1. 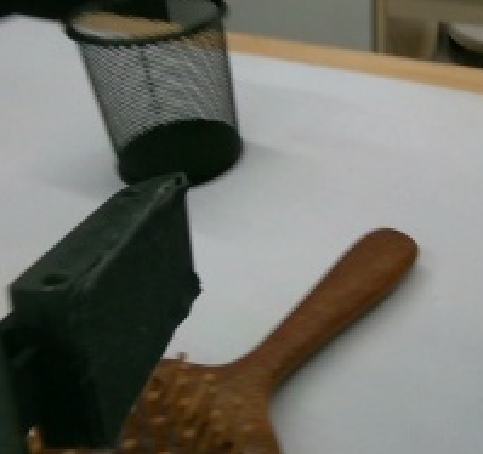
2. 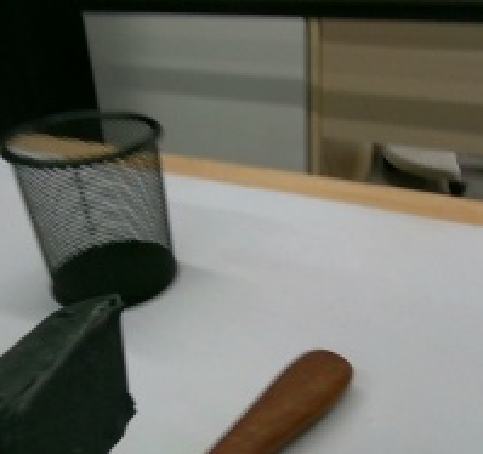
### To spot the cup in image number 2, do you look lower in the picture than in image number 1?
yes

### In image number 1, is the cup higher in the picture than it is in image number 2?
yes

